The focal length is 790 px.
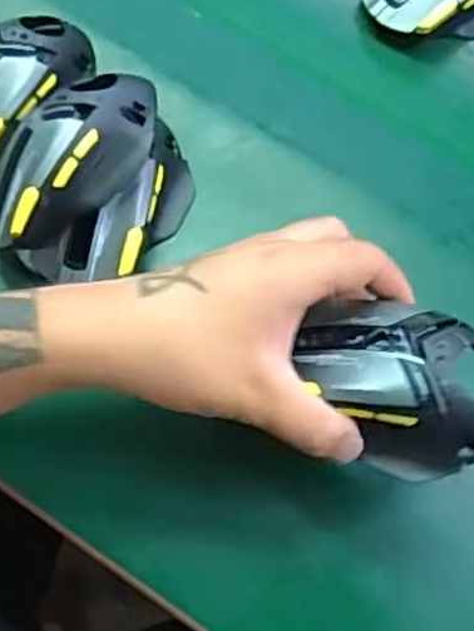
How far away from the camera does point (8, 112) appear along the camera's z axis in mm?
438

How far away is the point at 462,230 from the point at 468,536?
17.2cm

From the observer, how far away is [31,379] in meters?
0.326

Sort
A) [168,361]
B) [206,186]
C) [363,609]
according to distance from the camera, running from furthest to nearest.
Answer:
[206,186] > [363,609] > [168,361]

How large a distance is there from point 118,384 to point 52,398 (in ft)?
0.405

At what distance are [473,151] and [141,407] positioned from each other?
9.84 inches

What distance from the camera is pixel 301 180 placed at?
46.7 centimetres

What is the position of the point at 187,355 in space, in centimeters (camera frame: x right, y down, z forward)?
(-2.0, 1.6, 31.9)

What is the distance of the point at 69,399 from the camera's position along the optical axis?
1.437 ft

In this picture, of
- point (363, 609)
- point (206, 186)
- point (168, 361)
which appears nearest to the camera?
point (168, 361)

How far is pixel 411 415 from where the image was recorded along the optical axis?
12.97 inches

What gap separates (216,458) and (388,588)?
0.109m

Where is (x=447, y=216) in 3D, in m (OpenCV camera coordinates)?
(0.122, -0.058, 0.456)

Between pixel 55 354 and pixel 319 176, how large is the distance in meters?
0.217

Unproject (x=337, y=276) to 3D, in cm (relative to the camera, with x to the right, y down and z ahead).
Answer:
(4.4, -1.7, 34.3)

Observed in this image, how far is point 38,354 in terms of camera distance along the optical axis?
1.046 feet

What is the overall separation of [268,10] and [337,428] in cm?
30.4

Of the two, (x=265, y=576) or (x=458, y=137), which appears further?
(x=458, y=137)

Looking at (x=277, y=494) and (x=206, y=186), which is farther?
(x=206, y=186)

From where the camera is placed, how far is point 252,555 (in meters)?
0.389

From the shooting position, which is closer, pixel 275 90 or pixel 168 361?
pixel 168 361

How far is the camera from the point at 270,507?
40.2 centimetres

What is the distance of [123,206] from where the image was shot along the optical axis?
1.364 ft
